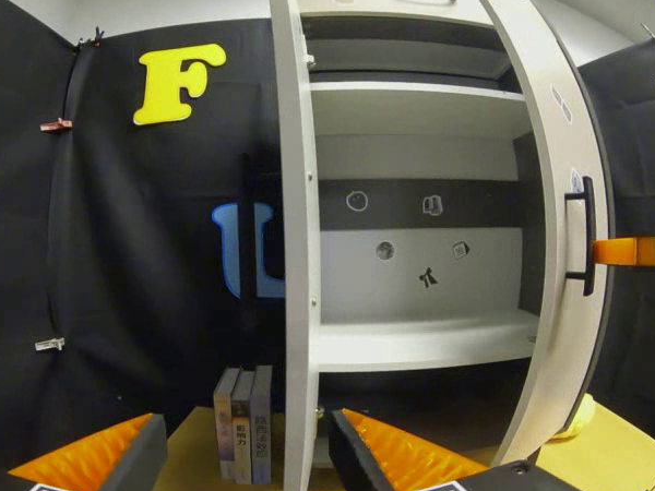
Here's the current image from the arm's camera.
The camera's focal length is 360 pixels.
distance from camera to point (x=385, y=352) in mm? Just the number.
521

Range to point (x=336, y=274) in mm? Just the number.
763

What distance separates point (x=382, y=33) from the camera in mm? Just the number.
523

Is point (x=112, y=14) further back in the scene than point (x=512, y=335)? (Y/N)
Y

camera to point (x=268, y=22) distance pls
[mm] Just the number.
915

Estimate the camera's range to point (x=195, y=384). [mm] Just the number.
896

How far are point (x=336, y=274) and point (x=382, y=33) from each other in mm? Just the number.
567

